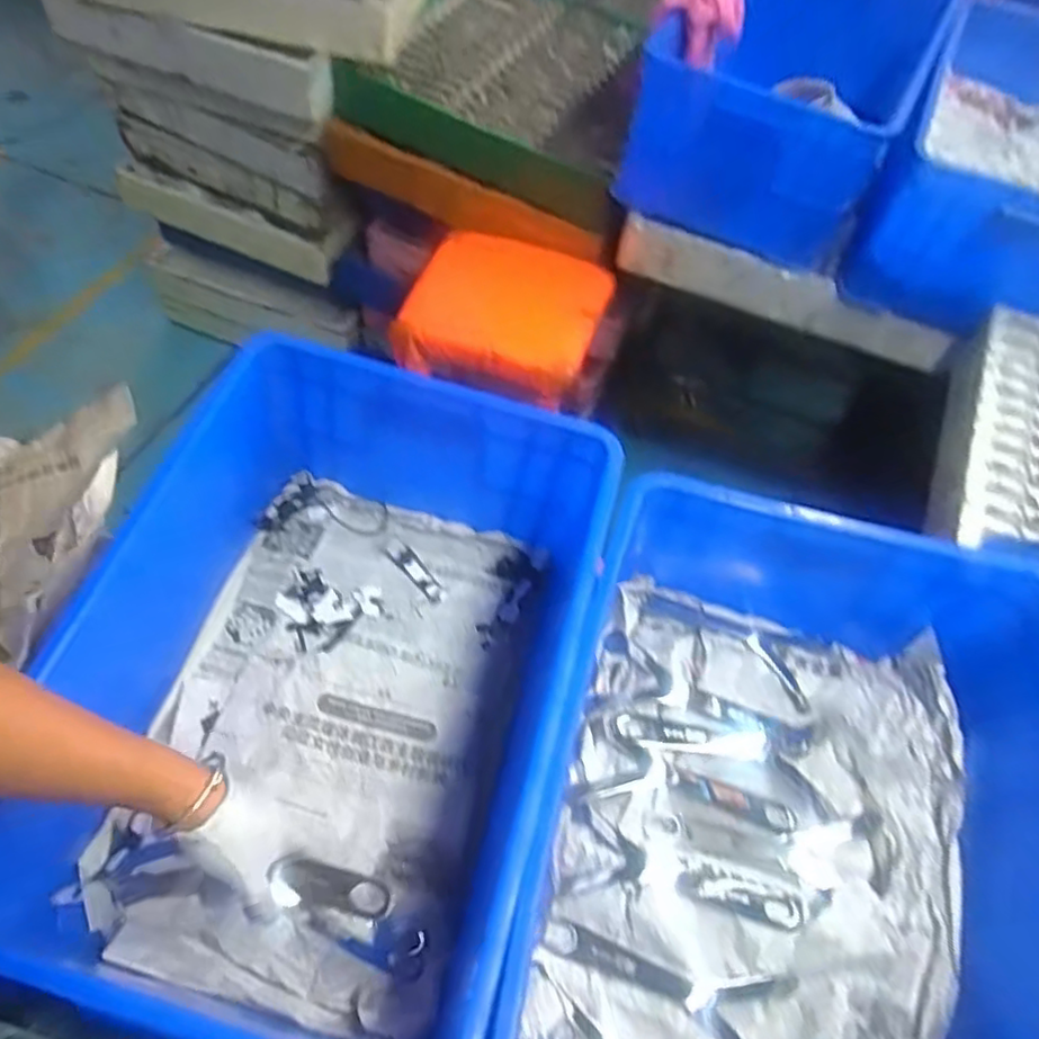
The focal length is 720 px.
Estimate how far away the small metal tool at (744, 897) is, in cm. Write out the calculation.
Opposite edges: (682, 871), (810, 915)
True size across the line of sight ≈ 11.1 cm
Apparent size = sqrt((810 - 682)^2 + (915 - 871)^2) = 135 px
Distance = focal length * true size / apparent size = 720 * 11.1 / 135 = 59.2 cm
